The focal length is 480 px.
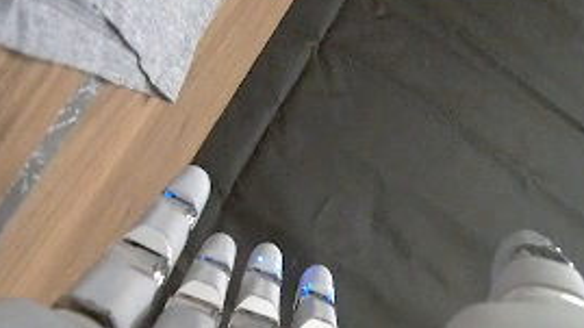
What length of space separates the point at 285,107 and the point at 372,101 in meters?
0.10

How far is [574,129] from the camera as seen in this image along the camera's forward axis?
1.863ft

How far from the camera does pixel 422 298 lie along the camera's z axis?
50.2 centimetres

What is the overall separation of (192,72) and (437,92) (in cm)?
29.7

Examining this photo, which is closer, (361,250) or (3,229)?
(3,229)

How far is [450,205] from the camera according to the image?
53.0 cm

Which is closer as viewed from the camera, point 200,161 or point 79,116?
point 79,116

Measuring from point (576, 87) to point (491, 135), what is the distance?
121 mm

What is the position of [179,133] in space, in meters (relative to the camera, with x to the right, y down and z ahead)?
(-0.100, -0.022, 0.439)

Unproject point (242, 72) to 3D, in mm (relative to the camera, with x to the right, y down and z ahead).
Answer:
(-52, -85, 531)

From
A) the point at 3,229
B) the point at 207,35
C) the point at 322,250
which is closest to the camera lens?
the point at 3,229

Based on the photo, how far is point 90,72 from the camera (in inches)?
9.80

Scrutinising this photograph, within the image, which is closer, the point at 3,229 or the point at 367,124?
the point at 3,229

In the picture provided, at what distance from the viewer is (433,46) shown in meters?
0.57

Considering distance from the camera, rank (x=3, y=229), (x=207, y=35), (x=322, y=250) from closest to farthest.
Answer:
1. (x=3, y=229)
2. (x=207, y=35)
3. (x=322, y=250)

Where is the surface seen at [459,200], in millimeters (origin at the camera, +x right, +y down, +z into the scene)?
(186, 40, 532)

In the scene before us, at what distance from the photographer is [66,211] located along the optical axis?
0.31 meters

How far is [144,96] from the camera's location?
1.081 feet

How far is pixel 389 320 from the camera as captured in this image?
49.3 centimetres

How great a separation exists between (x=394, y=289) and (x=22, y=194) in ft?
1.22

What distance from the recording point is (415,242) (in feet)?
1.69

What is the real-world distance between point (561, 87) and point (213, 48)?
1.357 ft
